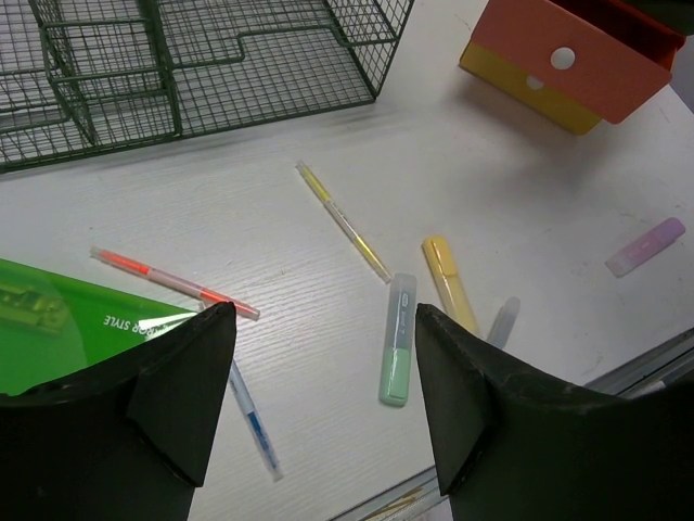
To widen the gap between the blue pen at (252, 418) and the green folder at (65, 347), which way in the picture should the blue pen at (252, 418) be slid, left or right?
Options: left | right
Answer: right
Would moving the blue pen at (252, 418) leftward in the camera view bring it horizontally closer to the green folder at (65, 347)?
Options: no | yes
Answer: yes
